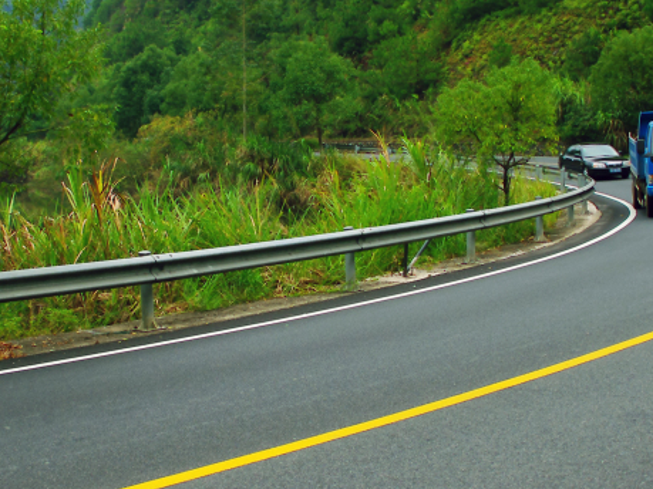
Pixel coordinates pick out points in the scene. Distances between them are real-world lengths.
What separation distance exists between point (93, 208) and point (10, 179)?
111cm

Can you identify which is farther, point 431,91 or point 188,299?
point 431,91

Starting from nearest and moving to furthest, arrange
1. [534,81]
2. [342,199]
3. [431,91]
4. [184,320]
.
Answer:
1. [184,320]
2. [342,199]
3. [534,81]
4. [431,91]

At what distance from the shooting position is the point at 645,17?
68.8 meters

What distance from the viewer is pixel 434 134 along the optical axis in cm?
2327

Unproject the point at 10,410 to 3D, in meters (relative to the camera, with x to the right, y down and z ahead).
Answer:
(-2.24, 1.17, 6.32)

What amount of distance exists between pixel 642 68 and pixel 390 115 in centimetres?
2821

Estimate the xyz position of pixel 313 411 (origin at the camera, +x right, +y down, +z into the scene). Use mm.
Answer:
(-97, 1128, 6224)

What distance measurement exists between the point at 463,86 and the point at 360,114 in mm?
50945

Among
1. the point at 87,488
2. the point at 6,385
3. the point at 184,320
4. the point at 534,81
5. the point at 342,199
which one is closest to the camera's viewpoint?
the point at 87,488

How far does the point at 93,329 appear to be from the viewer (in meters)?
9.60

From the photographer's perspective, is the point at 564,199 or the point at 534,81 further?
the point at 534,81

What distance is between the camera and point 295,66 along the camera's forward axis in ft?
206

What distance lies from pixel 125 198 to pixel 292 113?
168ft

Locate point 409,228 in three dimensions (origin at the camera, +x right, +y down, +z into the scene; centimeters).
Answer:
(115, -24, 1313)

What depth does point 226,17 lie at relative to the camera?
214 feet

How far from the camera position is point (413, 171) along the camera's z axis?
19795mm

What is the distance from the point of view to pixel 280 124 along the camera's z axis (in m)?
63.3

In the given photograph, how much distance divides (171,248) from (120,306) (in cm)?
154

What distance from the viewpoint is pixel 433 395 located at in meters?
6.59

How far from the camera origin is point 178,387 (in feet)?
22.7

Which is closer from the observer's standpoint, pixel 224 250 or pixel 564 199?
pixel 224 250

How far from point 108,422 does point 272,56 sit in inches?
2442
